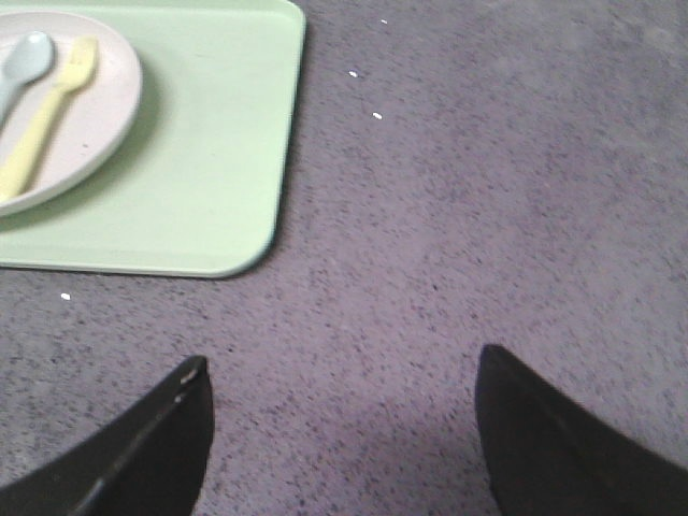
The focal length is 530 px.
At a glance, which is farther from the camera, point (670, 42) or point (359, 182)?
point (670, 42)

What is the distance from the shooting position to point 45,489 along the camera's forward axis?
6.7 cm

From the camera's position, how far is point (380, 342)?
29.3 cm

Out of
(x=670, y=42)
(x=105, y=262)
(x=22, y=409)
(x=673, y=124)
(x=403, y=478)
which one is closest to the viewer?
(x=403, y=478)

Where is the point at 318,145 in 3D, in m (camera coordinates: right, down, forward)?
(-0.016, -0.070, 0.373)

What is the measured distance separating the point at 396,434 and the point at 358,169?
0.175 m

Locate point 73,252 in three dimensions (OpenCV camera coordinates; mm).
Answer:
(-161, 4, 322)

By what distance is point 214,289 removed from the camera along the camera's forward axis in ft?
1.025

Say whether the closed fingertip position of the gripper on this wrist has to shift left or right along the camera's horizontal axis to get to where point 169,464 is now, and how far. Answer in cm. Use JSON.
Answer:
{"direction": "left", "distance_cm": 3.1}

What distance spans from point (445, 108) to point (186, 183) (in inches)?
7.60

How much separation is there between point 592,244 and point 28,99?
40.4cm

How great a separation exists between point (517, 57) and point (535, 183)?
127 millimetres

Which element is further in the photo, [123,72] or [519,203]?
[123,72]

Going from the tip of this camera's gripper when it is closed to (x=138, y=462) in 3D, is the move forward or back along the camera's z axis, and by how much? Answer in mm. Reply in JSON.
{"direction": "back", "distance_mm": 41}

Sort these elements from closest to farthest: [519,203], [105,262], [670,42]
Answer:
[105,262], [519,203], [670,42]

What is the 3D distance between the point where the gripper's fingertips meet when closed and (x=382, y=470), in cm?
16.2

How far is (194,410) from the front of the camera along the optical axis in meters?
0.099

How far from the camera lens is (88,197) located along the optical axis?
0.348 meters

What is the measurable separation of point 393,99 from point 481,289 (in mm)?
166

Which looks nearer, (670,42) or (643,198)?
(643,198)

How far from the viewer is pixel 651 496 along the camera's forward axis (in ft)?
0.204

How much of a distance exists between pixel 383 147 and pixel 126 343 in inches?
8.15

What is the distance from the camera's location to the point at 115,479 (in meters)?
0.069

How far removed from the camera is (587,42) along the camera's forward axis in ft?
1.401

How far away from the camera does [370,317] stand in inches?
11.84

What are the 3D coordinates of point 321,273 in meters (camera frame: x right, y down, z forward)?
(-0.011, 0.017, 0.317)

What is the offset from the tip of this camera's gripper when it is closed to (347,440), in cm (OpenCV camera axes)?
(0.1, 6.5, 14.9)
